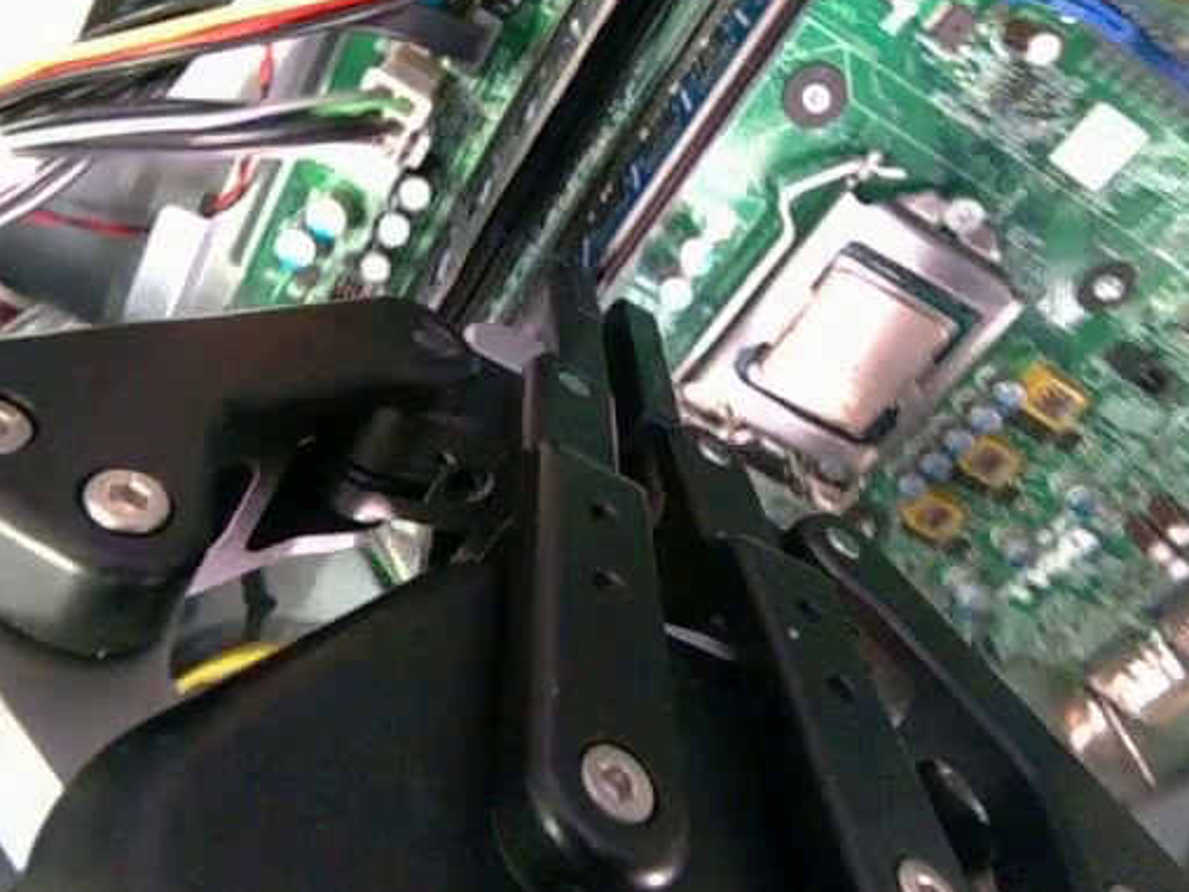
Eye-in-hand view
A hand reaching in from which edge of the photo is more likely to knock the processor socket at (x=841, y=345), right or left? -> right
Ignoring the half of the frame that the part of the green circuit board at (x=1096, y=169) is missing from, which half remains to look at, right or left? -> right
